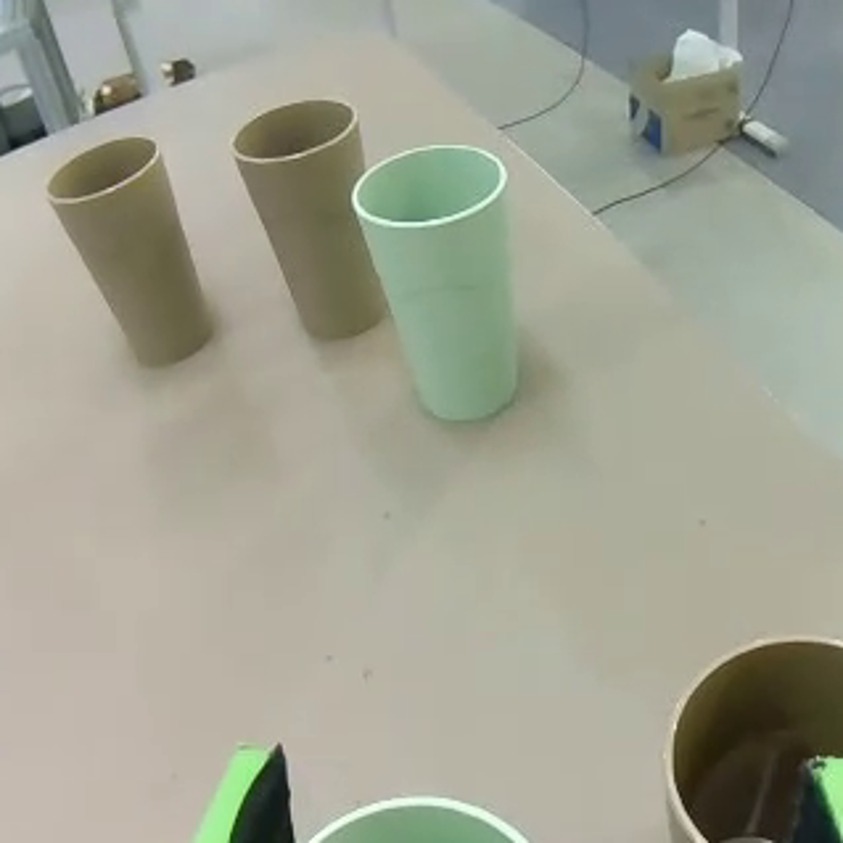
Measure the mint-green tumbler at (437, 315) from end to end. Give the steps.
Physical span ~ 17.2 cm
Edge pixels: (427, 149), (444, 418)
Span in the image = sqrt((444 - 427)**2 + (418 - 149)**2) = 270 px
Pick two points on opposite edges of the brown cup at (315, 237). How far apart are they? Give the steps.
Physical span ~ 17.5 cm
Edge pixels: (289, 104), (335, 337)
Span in the image = sqrt((335 - 289)**2 + (337 - 104)**2) = 237 px
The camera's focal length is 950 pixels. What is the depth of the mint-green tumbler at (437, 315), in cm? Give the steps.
Distance from the camera = focal length * physical span / span in the image = 950 * 17.2 / 270 = 60.5 cm
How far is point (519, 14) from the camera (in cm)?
341.3
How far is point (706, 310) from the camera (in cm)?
203.8
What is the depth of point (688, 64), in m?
2.39
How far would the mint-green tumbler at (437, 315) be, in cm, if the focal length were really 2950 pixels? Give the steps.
Distance from the camera = focal length * physical span / span in the image = 2950 * 17.2 / 270 = 187.9 cm
